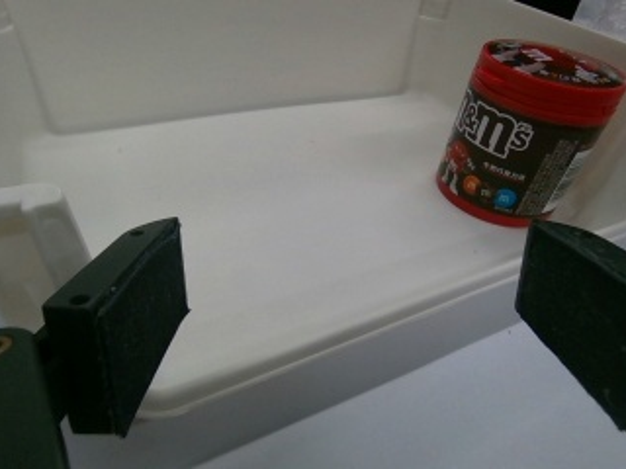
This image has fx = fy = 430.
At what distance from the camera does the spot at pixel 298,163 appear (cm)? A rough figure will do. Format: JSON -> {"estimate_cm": 24}
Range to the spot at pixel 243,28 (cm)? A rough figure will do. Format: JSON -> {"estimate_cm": 25}
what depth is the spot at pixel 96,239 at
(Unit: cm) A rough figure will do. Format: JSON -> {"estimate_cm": 18}
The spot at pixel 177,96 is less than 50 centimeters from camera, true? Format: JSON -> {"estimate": true}
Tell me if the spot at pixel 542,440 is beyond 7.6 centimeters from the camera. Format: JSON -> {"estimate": true}
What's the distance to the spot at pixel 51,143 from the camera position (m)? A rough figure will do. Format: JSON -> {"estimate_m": 0.23}
